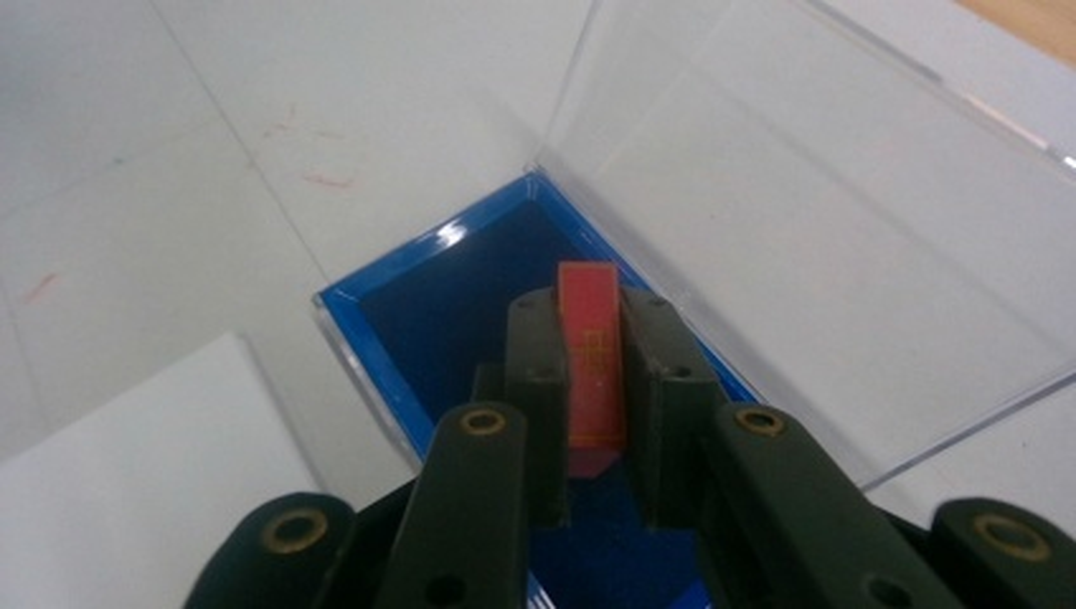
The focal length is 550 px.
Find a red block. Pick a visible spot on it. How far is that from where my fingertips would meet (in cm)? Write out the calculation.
Where the fingertips would meet: pixel (580, 336), depth ~ 11.2 cm
Red block: pixel (587, 285), depth ~ 10.6 cm
Ahead = object depth - fingertip depth = 10.6 - 11.2 = -0.6 cm
Right of the fingertips ~ 0.1 cm
Down from the fingertips ~ -1.0 cm
Straight-line distance = sqrt(ahead**2 + right**2 + down**2) = sqrt((-0.6)**2 + 0.1**2 + (-1.0)**2) = 1.2 cm
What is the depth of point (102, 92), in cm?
23.0
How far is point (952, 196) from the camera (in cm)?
20.2
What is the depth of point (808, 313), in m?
0.181
